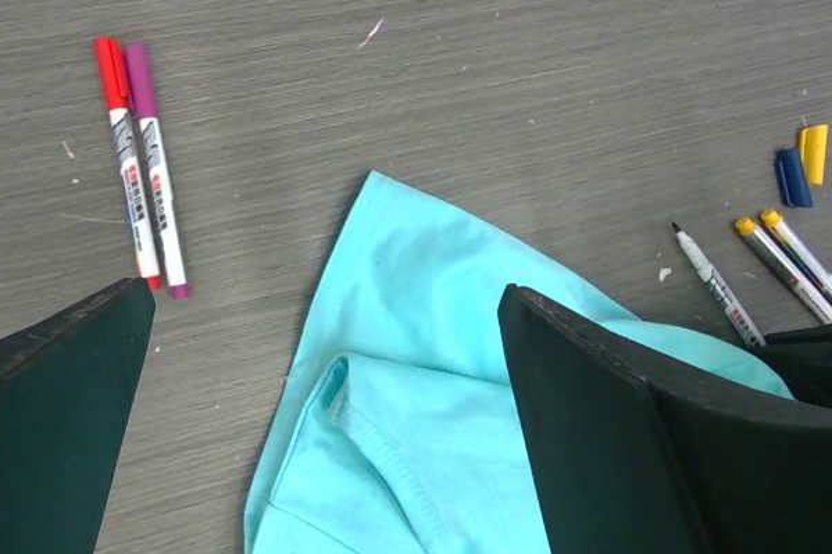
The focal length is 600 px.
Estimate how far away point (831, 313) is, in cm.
39.6
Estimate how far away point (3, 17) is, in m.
0.325
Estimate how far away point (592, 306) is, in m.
0.356
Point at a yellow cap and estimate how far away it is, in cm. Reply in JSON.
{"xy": [811, 138], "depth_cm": 40.2}
